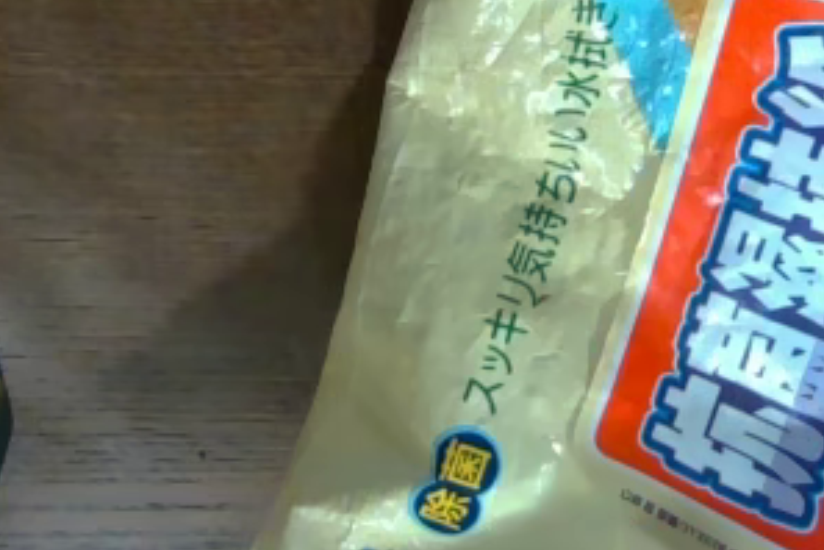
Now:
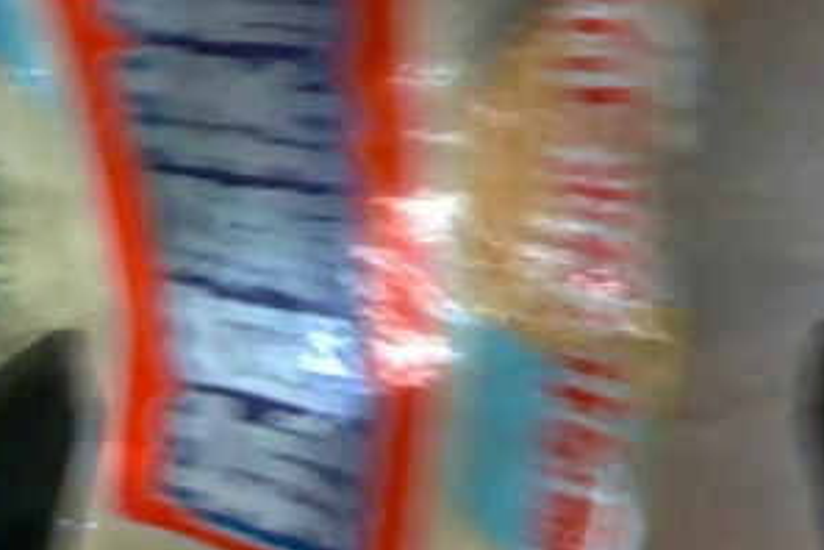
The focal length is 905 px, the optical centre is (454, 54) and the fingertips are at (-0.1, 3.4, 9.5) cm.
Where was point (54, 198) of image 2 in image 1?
[608, 204]
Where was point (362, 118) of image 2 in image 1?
out of view
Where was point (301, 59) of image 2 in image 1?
out of view
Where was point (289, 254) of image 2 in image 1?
out of view
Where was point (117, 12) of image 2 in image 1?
[771, 100]
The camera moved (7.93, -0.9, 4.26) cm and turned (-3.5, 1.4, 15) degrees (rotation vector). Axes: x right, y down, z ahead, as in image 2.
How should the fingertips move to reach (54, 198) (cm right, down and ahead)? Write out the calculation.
Same point in image 1: (608, 204)
Lens distortion: small
Corrected for the turn = (608, 204) rotated by (3.5, -1.4, -15) degrees = (611, 106)
Shift in x = 611 - 54 = 557 px
Pixels from centre = 611 - 454 = 157 px
Depth = (focal length * move right - pixels from centre * move ahead) / shift = (905 * 7.93 - 157 * 4.26) / 557 = (7176.65 - 668.82) / 557 = 6507.83 / 557 = 11.7 cm
Right of the camera = (x - centre x) * depth / focal length = (54 - 454) * 11.7 / 905 = -5.2 cm
Down from the camera = (y - centre y) * depth / focal length = (198 - 54) * 11.7 / 905 = 1.9 cm
From the fingertips = (right, down, depth) - fingertips = (-5.2, 1.9, 11.7) - (-0.1, 3.4, 9.5) = (-5.1, -1.5, 2.2) cm
Between the fingers? no
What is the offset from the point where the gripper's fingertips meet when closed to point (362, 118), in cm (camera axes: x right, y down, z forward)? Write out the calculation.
Same point in image 1: out of view, so can't triangulate
Estimated depth ≈ 9.0 cm
Right of the camera = (x - centre x) * depth / focal length = (362 - 454) * 9.0 / 905 = -0.9 cm
Down from the camera = (y - centre y) * depth / focal length = (118 - 54) * 9.0 / 905 = 0.6 cm
From the fingertips = (right, down, depth) - fingertips = (-0.9, 0.6, 9.0) - (-0.1, 3.4, 9.5) = (-0.8, -2.8, -0.5) cm
Between the fingers? no
